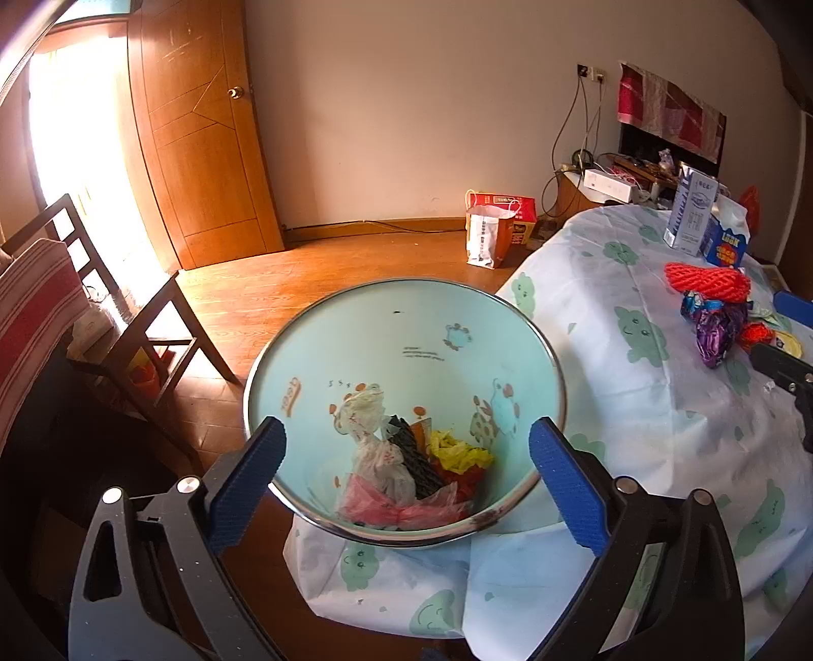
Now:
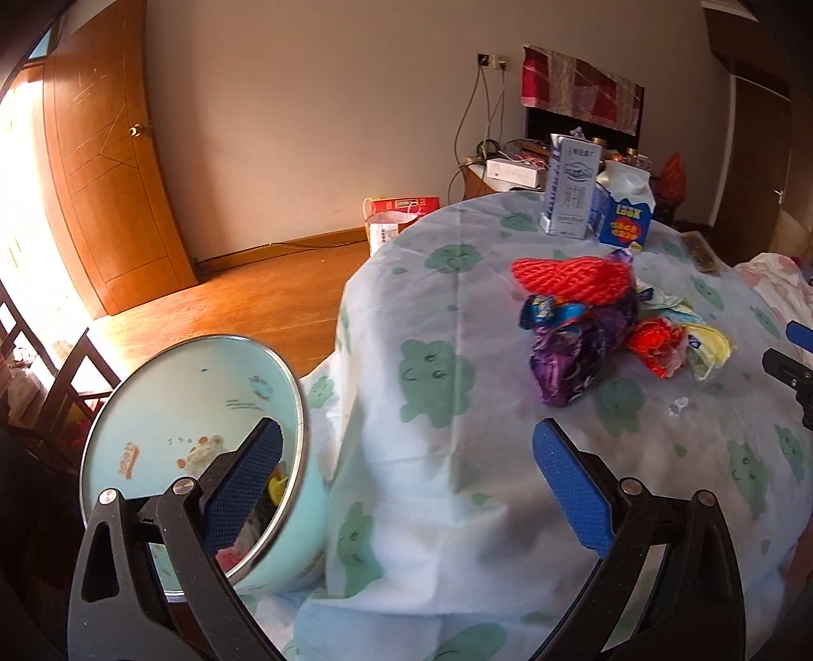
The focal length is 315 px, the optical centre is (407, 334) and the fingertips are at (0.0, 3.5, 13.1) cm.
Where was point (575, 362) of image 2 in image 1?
[722, 338]
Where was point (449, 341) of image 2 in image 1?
[642, 312]
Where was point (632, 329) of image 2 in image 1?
[744, 326]
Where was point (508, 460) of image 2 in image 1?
[697, 393]
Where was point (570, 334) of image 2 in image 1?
[716, 319]
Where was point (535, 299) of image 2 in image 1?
[689, 293]
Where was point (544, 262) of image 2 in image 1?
[691, 267]
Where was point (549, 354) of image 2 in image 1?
[709, 328]
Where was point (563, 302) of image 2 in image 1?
[706, 298]
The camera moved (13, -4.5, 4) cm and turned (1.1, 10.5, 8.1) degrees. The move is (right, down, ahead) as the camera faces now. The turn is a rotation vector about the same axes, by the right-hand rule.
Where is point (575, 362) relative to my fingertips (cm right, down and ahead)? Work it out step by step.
In image 1: (722, 338)
Lens distortion: too large to triangulate
Depth by eye ≈ 16.3 cm
Right of the camera ≈ 9.8 cm
Down from the camera ≈ 1.6 cm
From the fingertips = (right, down, depth) − fingertips = (9.8, 1.6, 16.3) − (0.0, 3.5, 13.1) = (9.8, -1.9, 3.2) cm
Would the fingertips close on that exact spot? no
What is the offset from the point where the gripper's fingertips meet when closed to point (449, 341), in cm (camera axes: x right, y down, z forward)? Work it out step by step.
In image 1: (642, 312)
Lens distortion: too large to triangulate
Depth by eye ≈ 21.0 cm
Right of the camera = (x − centre x) × depth / focal length = (449 − 407) × 21.0 / 315 = 2.8 cm
Down from the camera = (y − centre y) × depth / focal length = (341 − 334) × 21.0 / 315 = 0.5 cm
From the fingertips = (right, down, depth) − fingertips = (2.8, 0.5, 21.0) − (0.0, 3.5, 13.1) = (2.8, -3.0, 7.9) cm
Would the fingertips close on that exact spot? no
